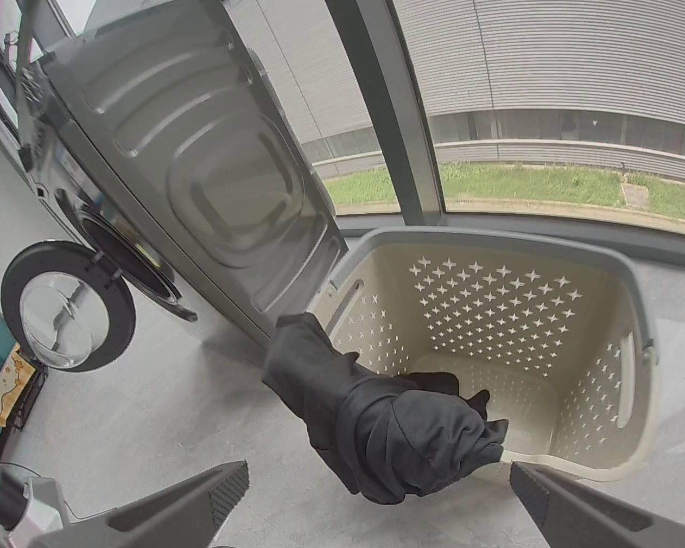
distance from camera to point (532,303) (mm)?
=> Approximately 354 mm
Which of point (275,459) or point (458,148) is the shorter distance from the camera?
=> Point (275,459)
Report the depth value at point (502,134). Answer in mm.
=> Approximately 637 mm
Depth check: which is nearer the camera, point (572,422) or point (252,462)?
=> Point (572,422)
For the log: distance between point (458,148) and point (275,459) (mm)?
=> Approximately 945 mm
